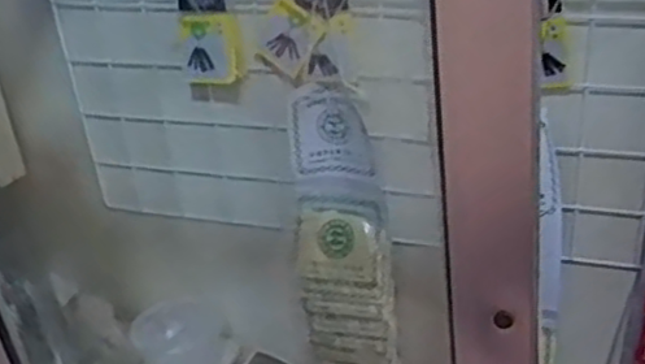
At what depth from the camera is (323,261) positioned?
824 millimetres

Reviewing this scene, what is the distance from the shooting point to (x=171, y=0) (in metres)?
0.778

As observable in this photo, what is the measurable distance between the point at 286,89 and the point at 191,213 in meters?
0.201

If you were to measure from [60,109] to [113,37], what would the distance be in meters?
0.111

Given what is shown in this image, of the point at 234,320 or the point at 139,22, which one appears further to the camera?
the point at 234,320

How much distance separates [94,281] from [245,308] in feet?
0.575

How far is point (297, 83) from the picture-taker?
774 mm

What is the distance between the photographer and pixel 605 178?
731 millimetres

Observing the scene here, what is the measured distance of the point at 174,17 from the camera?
30.96 inches

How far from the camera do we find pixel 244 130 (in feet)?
2.711

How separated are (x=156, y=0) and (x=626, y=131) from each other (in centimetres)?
42.8

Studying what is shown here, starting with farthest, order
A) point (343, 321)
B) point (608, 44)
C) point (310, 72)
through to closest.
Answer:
1. point (343, 321)
2. point (310, 72)
3. point (608, 44)

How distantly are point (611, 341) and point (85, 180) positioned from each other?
56.5 cm

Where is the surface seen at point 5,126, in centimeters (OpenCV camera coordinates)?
(-33.0, -5.7, 90.4)

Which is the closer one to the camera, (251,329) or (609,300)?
(609,300)

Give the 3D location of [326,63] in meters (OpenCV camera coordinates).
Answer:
(0.003, -0.103, 0.749)

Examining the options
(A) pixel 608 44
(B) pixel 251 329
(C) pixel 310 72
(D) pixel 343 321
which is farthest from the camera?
(B) pixel 251 329

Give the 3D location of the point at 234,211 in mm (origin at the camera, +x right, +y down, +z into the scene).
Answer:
(-91, 30, 883)

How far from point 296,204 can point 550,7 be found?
1.039ft

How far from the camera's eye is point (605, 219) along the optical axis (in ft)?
2.450

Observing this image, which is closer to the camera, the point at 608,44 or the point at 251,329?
the point at 608,44

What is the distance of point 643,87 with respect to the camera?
680 millimetres

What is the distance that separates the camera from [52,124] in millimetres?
898
